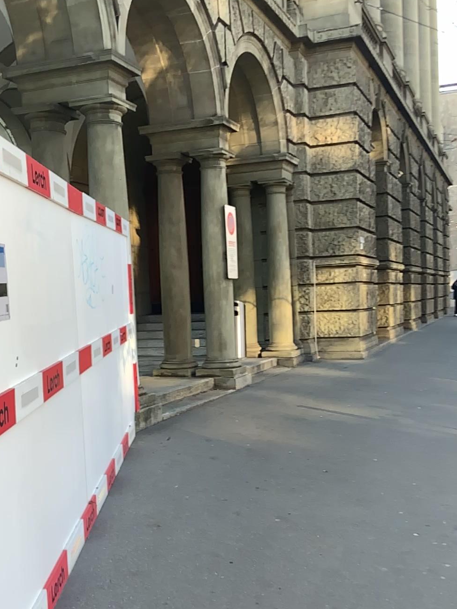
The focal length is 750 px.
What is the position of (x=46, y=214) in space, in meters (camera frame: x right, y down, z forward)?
(-0.92, -0.46, 3.86)

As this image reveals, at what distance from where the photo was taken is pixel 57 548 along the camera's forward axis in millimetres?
3762

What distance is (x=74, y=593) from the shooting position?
3623 millimetres

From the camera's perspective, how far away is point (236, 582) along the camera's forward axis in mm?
3707

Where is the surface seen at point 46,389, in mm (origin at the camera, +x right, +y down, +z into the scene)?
(-887, 418, 3664)

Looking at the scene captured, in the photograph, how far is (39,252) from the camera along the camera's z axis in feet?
11.9

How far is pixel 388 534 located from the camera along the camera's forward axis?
4313 millimetres

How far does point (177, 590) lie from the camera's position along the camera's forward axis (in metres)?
3.64

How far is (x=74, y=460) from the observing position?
438 cm

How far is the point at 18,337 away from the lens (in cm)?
312

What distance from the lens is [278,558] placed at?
13.2ft
